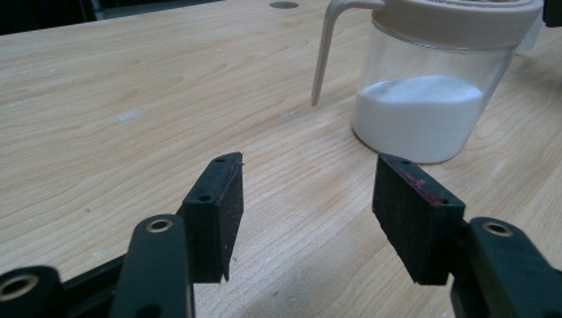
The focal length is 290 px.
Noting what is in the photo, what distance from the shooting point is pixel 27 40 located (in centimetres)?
33.6

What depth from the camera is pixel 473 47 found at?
13.5 cm

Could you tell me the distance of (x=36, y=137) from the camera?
201 millimetres

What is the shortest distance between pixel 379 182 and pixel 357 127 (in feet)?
0.36

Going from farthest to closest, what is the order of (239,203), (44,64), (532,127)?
(44,64), (532,127), (239,203)

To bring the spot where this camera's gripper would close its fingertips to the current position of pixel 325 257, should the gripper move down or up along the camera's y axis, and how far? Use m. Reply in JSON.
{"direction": "down", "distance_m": 0.039}

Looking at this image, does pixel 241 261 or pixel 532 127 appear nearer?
pixel 241 261

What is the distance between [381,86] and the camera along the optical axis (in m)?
0.17

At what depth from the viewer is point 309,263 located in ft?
0.44

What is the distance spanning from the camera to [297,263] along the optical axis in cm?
13.4

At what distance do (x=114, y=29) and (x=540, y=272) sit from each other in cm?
45.6

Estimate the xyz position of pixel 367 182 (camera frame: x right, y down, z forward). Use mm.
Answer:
(52, 14, 175)

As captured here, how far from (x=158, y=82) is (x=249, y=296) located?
8.57 inches

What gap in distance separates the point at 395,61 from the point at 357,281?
116mm

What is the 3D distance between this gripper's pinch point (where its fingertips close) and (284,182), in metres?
0.06

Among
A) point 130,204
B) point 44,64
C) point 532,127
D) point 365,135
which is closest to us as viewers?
point 130,204

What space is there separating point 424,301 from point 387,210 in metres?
0.06

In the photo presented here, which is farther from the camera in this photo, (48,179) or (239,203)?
(48,179)

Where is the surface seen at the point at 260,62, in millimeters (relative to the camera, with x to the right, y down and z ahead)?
(-22, -101, 302)

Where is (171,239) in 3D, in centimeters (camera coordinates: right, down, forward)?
(-2.4, 1.7, 6.3)

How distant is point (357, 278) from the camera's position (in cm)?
12.9

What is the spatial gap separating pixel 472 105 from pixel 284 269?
13.7 cm

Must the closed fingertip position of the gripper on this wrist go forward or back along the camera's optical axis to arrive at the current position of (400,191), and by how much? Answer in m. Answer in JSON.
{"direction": "back", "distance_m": 0.030}

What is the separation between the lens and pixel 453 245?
69mm

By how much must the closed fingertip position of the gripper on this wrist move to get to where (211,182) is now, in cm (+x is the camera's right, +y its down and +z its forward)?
(-2.9, -0.1, -3.2)

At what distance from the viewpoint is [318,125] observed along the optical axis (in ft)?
0.72

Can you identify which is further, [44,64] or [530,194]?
[44,64]
